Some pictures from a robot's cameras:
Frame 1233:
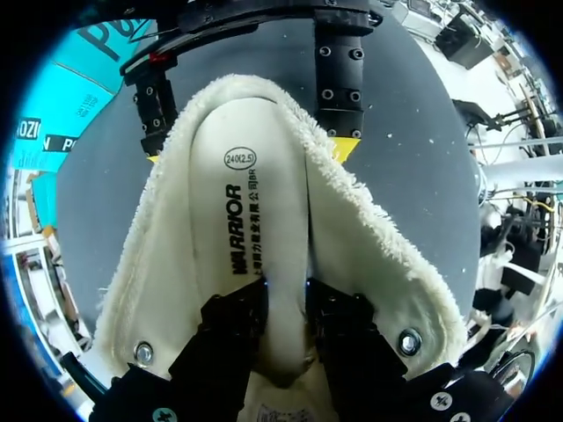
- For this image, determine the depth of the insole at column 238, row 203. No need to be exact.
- Estimated at 94 millimetres.
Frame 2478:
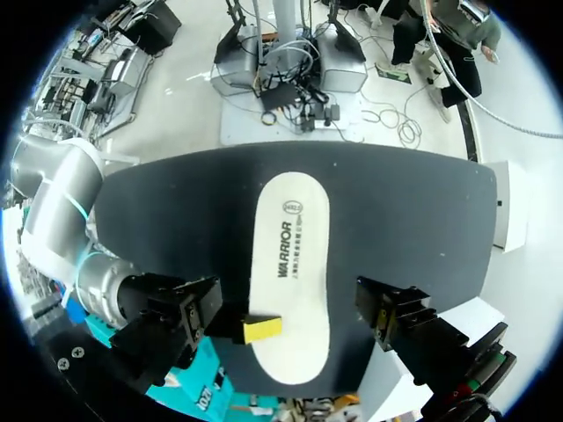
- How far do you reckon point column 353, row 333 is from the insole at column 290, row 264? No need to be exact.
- 296 millimetres
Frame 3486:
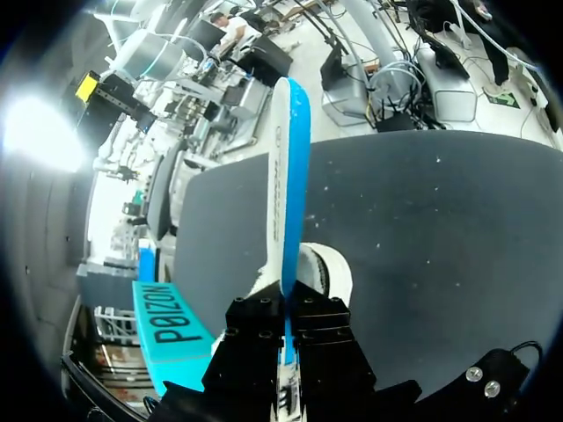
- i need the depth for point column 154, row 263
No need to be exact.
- 1074 millimetres from the camera.
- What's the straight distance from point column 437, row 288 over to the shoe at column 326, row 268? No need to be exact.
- Straight line: 101 millimetres.
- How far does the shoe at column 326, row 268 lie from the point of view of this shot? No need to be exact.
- Roughly 142 millimetres from the viewpoint.
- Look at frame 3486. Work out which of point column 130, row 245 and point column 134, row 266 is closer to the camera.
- Point column 134, row 266 is in front.
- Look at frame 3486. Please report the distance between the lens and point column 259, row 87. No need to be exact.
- I'd say 1597 millimetres.
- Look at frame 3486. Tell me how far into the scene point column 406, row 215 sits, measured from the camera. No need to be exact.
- Estimated at 141 millimetres.
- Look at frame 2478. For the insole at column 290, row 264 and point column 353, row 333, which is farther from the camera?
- Point column 353, row 333 is more distant.
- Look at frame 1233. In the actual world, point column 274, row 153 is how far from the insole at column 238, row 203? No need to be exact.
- Estimated: 32 millimetres.
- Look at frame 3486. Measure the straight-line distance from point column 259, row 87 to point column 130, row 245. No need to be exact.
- That's roughly 5019 millimetres.
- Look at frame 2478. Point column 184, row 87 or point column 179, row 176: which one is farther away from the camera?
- The more distant is point column 184, row 87.
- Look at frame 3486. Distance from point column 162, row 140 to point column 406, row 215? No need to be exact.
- Just about 4323 millimetres.
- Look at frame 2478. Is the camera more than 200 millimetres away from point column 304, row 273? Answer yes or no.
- No.
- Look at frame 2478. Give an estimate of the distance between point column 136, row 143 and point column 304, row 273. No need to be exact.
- Roughly 1623 millimetres in a straight line.
